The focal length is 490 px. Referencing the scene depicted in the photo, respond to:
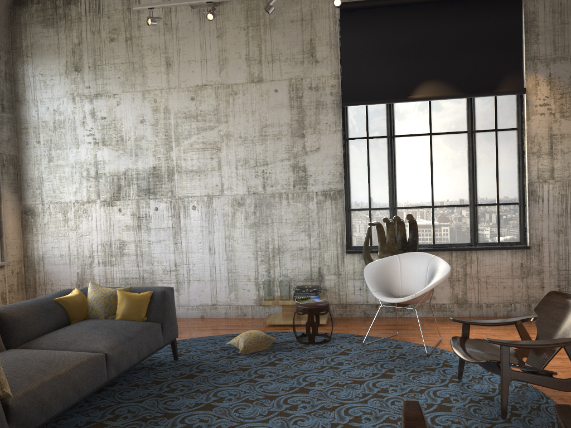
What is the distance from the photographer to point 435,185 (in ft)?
23.2

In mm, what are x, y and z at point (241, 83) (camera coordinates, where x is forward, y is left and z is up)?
(7334, 658, 2169)

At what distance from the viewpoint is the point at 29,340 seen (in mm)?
4275

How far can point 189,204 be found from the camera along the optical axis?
753cm

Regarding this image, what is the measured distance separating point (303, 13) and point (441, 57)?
2.07 metres

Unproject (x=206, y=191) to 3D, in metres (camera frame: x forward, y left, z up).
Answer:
(7.48, 1.20, 0.57)

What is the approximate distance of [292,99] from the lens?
7228 mm

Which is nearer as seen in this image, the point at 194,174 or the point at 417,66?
the point at 417,66

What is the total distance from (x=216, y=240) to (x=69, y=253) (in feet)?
7.95

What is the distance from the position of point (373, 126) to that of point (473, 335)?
3195 millimetres

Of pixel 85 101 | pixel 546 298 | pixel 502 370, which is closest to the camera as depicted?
pixel 502 370

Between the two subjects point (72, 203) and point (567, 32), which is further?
point (72, 203)

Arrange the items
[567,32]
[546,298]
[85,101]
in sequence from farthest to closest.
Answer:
[85,101] → [567,32] → [546,298]

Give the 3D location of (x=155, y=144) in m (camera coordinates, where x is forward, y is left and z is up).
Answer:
(7.57, 1.99, 1.31)

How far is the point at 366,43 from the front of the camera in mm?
7017

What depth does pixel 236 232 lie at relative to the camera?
743cm

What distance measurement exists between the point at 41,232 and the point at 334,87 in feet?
16.8

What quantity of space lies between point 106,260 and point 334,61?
4.62 m

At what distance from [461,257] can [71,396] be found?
17.6 ft

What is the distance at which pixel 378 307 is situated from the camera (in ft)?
23.5

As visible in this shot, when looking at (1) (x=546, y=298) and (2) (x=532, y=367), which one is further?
(1) (x=546, y=298)

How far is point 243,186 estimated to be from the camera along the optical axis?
7.39 meters

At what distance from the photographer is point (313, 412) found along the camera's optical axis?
12.6 ft
